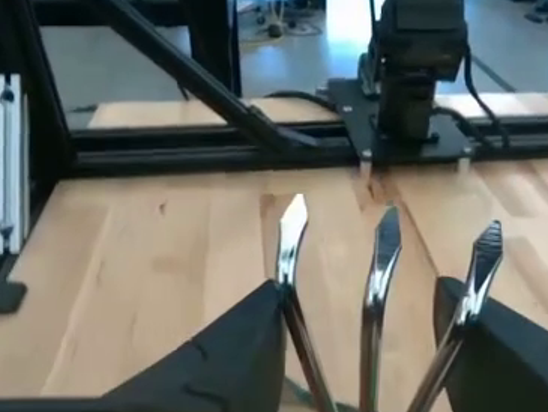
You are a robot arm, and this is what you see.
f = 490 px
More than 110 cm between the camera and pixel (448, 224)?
no
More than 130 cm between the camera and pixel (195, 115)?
no
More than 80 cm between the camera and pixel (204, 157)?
no
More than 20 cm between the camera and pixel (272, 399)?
no
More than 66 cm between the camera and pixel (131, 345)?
no
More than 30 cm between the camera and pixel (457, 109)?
yes
